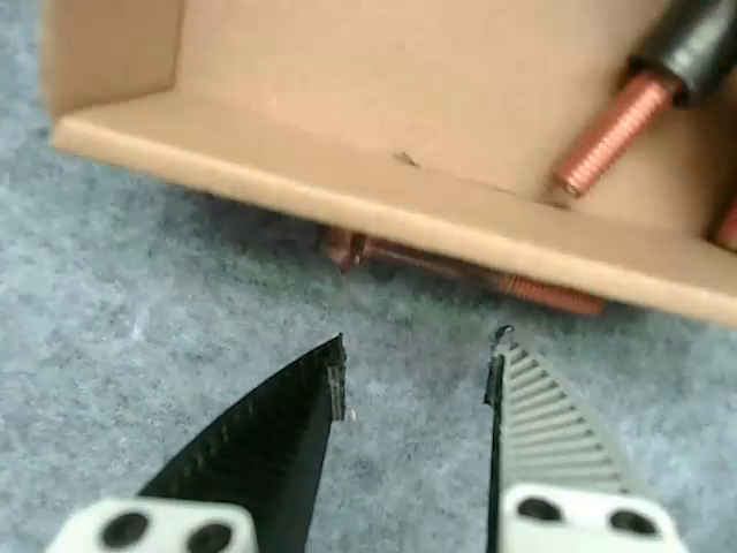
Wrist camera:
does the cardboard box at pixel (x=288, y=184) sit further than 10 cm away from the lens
No.

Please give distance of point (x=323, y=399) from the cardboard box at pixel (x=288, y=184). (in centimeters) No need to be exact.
6 cm.

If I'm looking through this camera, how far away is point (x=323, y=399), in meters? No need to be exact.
0.11 m.

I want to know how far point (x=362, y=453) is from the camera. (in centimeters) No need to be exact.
15 cm.

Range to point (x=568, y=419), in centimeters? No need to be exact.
9 cm.

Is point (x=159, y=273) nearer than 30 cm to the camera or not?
Yes.

